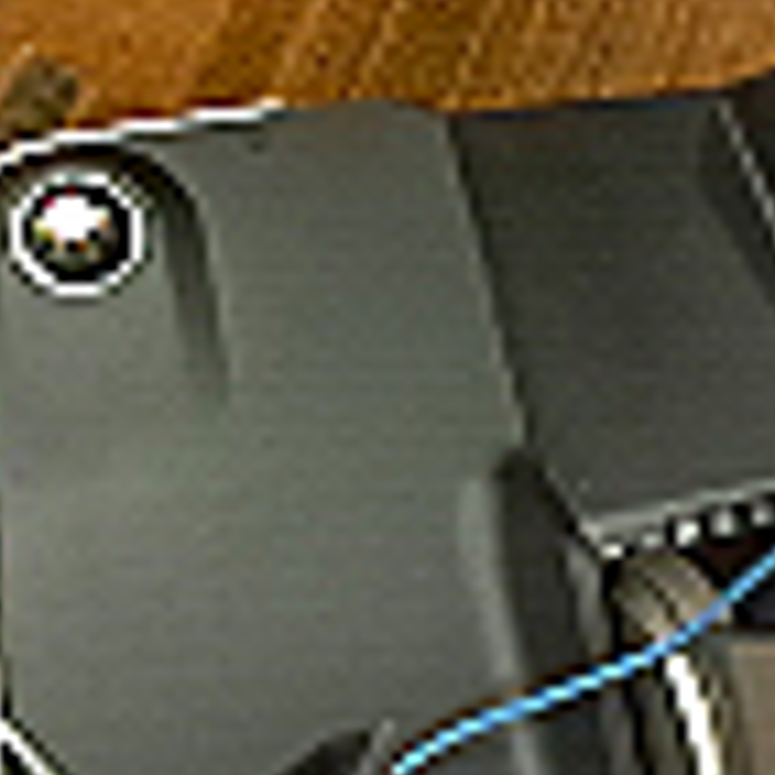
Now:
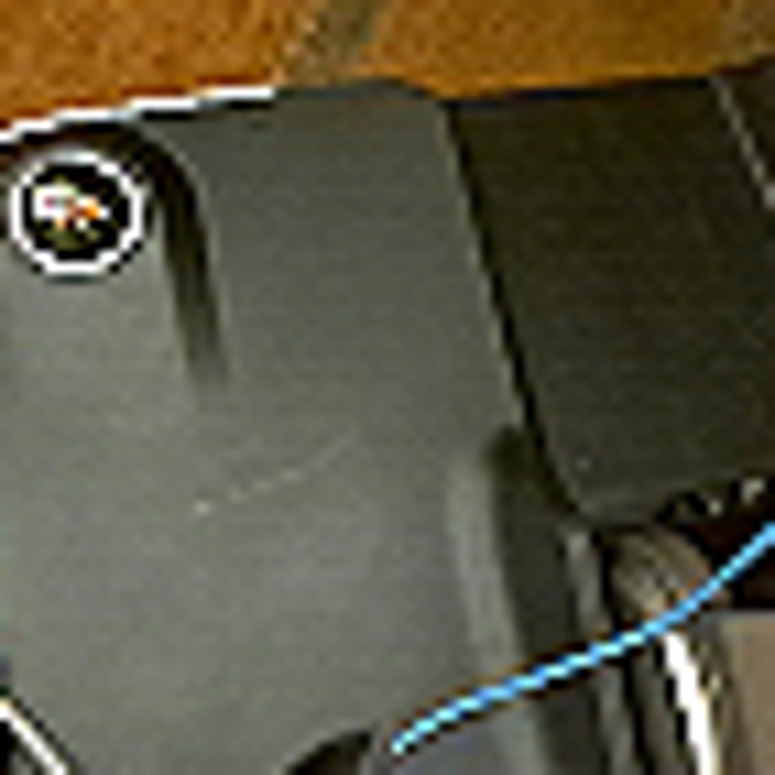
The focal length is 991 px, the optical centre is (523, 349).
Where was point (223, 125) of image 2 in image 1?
[221, 145]
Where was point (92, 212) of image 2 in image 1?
[93, 234]
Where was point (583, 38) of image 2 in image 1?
[585, 38]
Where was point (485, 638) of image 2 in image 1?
[487, 651]
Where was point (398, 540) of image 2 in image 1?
[399, 557]
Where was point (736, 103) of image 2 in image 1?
[736, 116]
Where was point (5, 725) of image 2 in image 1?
[6, 747]
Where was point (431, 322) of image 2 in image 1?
[433, 336]
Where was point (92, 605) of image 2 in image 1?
[94, 621]
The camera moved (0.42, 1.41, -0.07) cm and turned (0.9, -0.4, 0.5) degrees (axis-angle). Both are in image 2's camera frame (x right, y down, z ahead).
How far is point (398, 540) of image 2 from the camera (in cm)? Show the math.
In image 1: (399, 557)
Lens distortion: small
With the camera's turn undone = (399, 557) rotated by (-0.9, 0.4, -0.5) degrees = (407, 574)
Shift in y = 574 - 540 = 34 px
Pixels from centre = 574 - 349 = 225 px
Depth = (focal length × move down - pixels from centre × move ahead) / shift = (991 × 1.41 - 225 × (-0.07)) / 34 = (1397.31 - (-15.75)) / 34 = 1413.06 / 34 = 41.6 cm
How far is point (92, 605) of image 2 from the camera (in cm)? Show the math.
In image 1: (94, 621)
Lens distortion: small
With the camera's turn undone = (94, 621) rotated by (-0.9, 0.4, -0.5) degrees = (103, 641)
Shift in y = 641 - 605 = 36 px
Pixels from centre = 641 - 349 = 292 px
Depth = (focal length × move down - pixels from centre × move ahead) / shift = (991 × 1.41 - 292 × (-0.07)) / 36 = (1397.31 - (-20.44)) / 36 = 1417.75 / 36 = 39.4 cm
